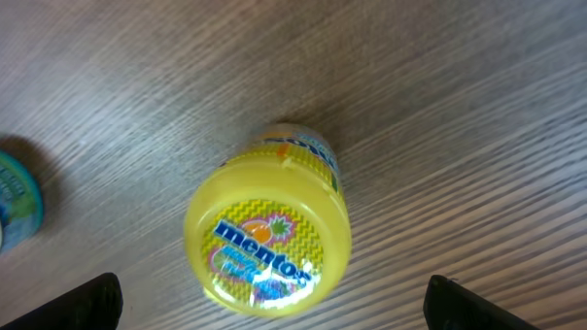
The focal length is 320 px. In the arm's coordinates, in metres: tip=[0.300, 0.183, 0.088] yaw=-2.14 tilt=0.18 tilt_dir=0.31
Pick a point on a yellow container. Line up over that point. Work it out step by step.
Yellow container: pixel (268, 233)
Spot straight below the gripper: (274, 280)
Error right in the image ≈ -0.002 m
Error up in the image ≈ 0.016 m
Image right, in the arm's axes = (cos(yaw), sin(yaw)) = (cos(-2.14), sin(-2.14)) = (-0.539, -0.842)
Image up, in the arm's axes = (-sin(yaw), cos(yaw)) = (0.842, -0.539)
Move = error right × image right + error up × image up = -0.002 × (-0.539, -0.842) + 0.016 × (0.842, -0.539) = (0.015, -0.007) m
New position = tip + move = (0.300, 0.183) + (0.015, -0.007) = (0.315, 0.176) m
Length of the move = √(0.015² + (-0.007)²) = 0.017 m
Lined up before moving (within 0.02 m)? 0.017 < 0.02, so yes
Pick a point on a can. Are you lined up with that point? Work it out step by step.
Can: pixel (2, 192)
Spot straight below the gripper: (274, 280)
Error right in the image ≈ -0.178 m
Error up in the image ≈ -0.008 m, after correcting for the viewing angle (in raw pixels, the point is above the landing spot)
Image right, in the arm's axes = (cos(yaw), sin(yaw)) = (cos(-2.14), sin(-2.14)) = (-0.539, -0.842)
Image up, in the arm's axes = (-sin(yaw), cos(yaw)) = (0.842, -0.539)
Move = error right × image right + error up × image up = -0.178 × (-0.539, -0.842) + (-0.008) × (0.842, -0.539) = (0.089, 0.154) m
New position = tip + move = (0.300, 0.183) + (0.089, 0.154) = (0.389, 0.337) m
Length of the move = √(0.089² + 0.154²) = 0.178 m
Lined up (within 0.02 m)? 0.178 ≥ 0.02, so no
